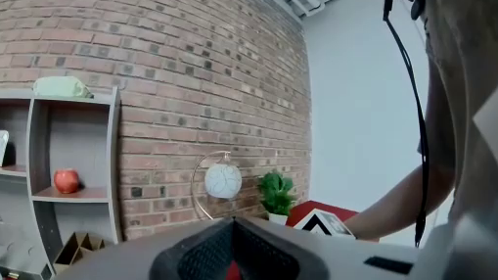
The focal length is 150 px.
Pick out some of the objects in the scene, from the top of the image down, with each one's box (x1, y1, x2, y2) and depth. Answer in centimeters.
white globe lamp: [191, 151, 242, 219]; 46.7 cm
green potted plant: [258, 170, 295, 225]; 74.6 cm

